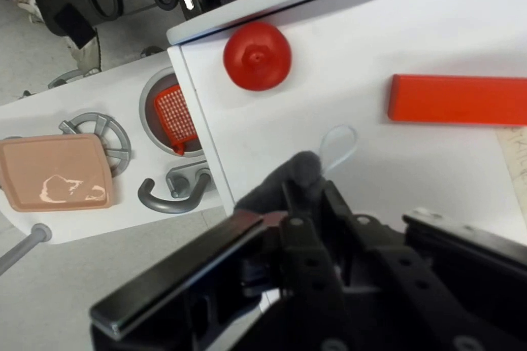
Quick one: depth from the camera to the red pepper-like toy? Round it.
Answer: approx. 0.21 metres
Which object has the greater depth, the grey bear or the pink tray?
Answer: the pink tray
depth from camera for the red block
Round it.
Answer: approx. 0.23 metres
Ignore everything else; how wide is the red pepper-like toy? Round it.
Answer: approx. 0.04 metres
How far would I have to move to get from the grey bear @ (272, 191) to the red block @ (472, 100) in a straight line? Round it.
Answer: approx. 0.15 metres
